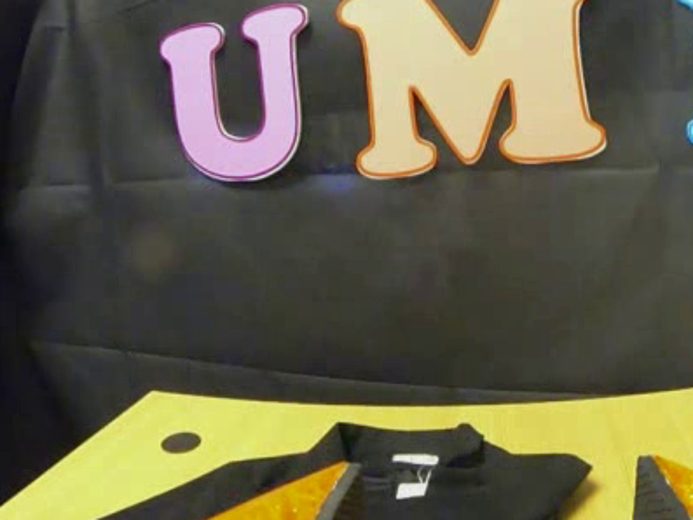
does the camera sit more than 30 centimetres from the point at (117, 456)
yes
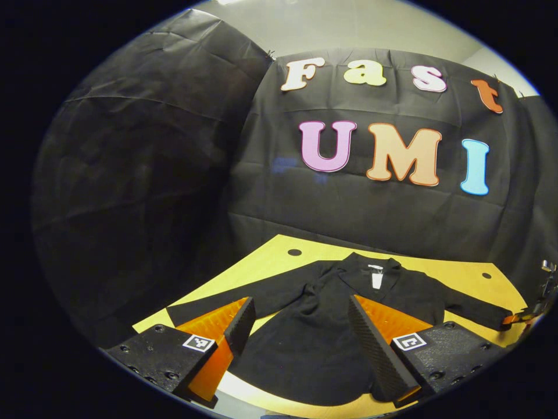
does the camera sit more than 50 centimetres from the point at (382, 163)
yes
